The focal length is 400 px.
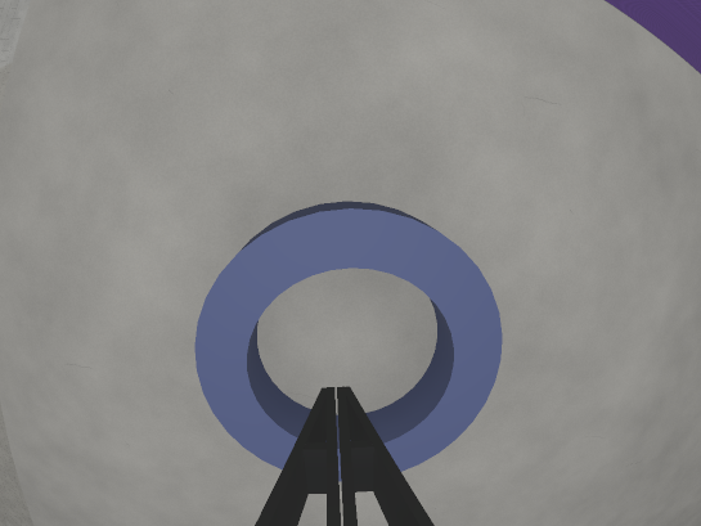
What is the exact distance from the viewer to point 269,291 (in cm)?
13.1

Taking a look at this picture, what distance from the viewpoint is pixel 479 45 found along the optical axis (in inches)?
5.36

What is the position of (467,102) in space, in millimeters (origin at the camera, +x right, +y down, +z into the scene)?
(46, -62, 142)

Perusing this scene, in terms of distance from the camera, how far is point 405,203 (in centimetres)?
15.0

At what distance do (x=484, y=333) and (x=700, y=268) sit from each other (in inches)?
6.22

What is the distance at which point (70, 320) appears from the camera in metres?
0.153

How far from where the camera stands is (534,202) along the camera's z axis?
0.504ft

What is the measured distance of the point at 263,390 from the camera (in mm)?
151

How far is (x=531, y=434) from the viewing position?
185mm

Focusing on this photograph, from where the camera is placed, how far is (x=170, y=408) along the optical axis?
0.167 metres

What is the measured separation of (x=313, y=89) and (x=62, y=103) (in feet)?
0.358

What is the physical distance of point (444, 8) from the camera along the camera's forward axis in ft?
0.432

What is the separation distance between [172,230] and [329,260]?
6.7 cm

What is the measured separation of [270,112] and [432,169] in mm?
65

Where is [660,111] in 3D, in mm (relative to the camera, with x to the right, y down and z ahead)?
(154, -75, 146)

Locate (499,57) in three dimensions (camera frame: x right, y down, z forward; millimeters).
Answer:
(60, -82, 138)
